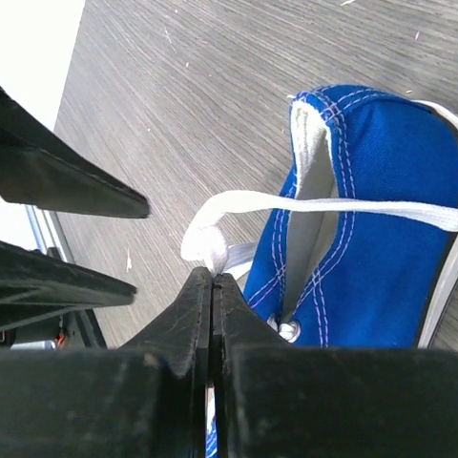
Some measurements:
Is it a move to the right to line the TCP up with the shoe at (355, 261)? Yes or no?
Yes.

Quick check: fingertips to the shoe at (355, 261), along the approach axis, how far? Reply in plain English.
The forward offset of the shoe at (355, 261) from the gripper's fingertips along the approach axis is 1.3cm.

